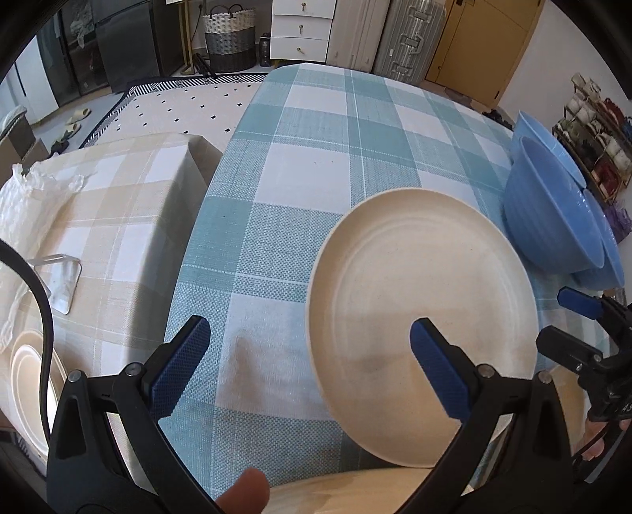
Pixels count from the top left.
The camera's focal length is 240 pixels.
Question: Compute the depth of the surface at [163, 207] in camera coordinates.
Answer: 322 mm.

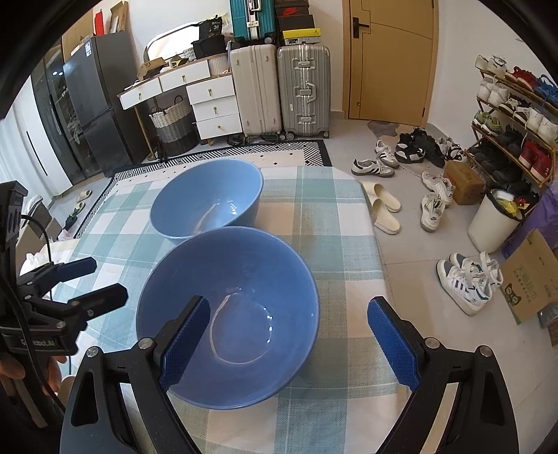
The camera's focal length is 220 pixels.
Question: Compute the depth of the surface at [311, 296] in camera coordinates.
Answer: 189 mm.

